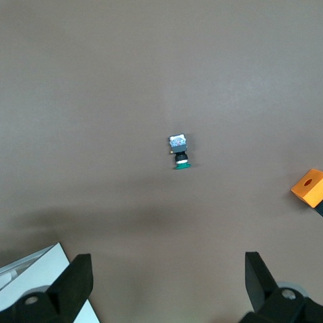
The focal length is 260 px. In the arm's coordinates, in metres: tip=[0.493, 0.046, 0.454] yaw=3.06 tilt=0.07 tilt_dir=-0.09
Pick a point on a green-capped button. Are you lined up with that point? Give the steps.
Green-capped button: pixel (181, 153)
Where the gripper would land: (192, 165)
Error right in the image ≈ -0.024 m
Error up in the image ≈ 0.030 m
Image right, in the arm's axes = (cos(yaw), sin(yaw)) = (cos(3.06), sin(3.06)) = (-0.997, 0.082)
Image up, in the arm's axes = (-sin(yaw), cos(yaw)) = (-0.082, -0.997)
Move = error right × image right + error up × image up = -0.024 × (-0.997, 0.082) + 0.030 × (-0.082, -0.997) = (0.021, -0.032) m
Goal = tip + move = (0.493, 0.046) + (0.021, -0.032) = (0.514, 0.014) m
Distance to move = √(0.021² + (-0.032)²) = 0.038 m
Lined up (within 0.02 m)? 0.038 ≥ 0.02, so no
